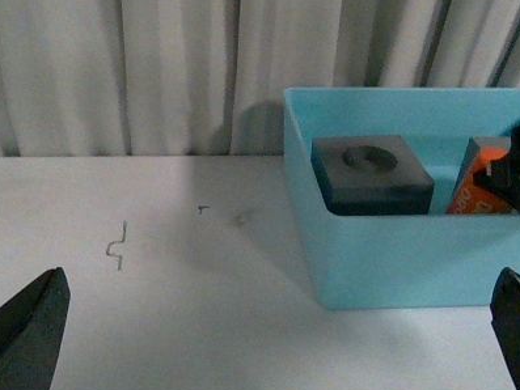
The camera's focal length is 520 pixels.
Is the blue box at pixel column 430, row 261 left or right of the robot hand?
right
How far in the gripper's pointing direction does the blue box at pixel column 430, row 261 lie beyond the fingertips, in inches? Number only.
9.3
